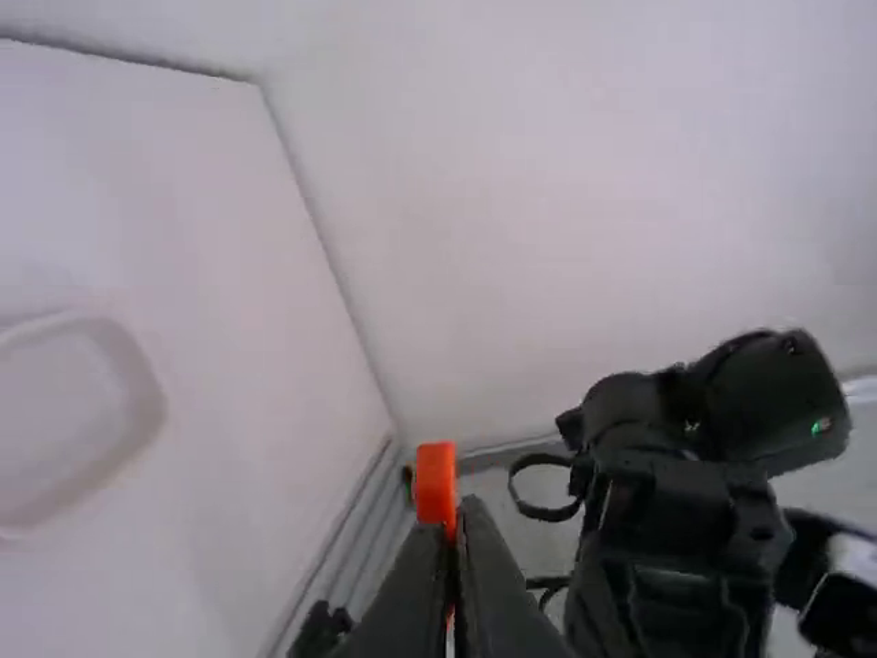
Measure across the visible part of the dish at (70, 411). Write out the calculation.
Real size ≈ 16.1 cm
Opposite edges: (82, 310), (82, 499)
Size in the image = 499 - 310 = 189 px
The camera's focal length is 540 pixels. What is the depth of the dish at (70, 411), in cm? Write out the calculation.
Depth = focal length * real size / size in the image = 540 * 16.1 / 189 = 46.0 cm
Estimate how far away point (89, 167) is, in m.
0.55
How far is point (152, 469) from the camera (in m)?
0.53
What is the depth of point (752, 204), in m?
0.83
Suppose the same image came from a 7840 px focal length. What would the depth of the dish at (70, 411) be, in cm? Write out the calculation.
Depth = focal length * real size / size in the image = 7840 * 16.1 / 189 = 667.9 cm
